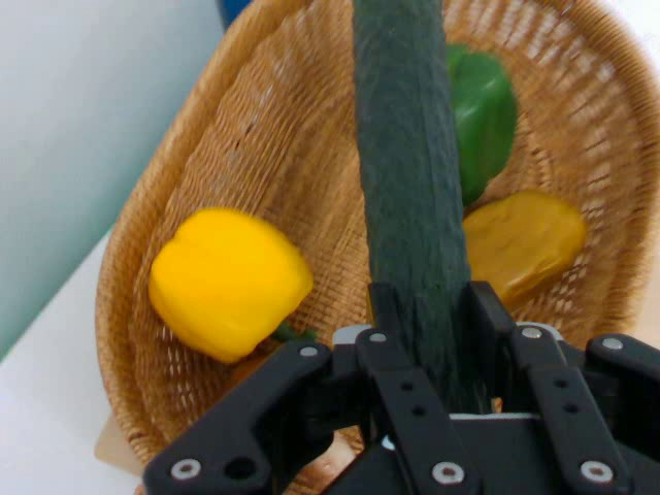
Input: 10 cm: is the yellow pepper near (230, 275) wider than that?
Output: No
Input: the depth at the cucumber near (406, 133)? (Unit: centimetres)
Output: Approximately 20.0 cm
Input: How far is the yellow pepper near (230, 275) from me, looking through this camera? (Unit: centimetres)
Output: Approximately 31.5 cm
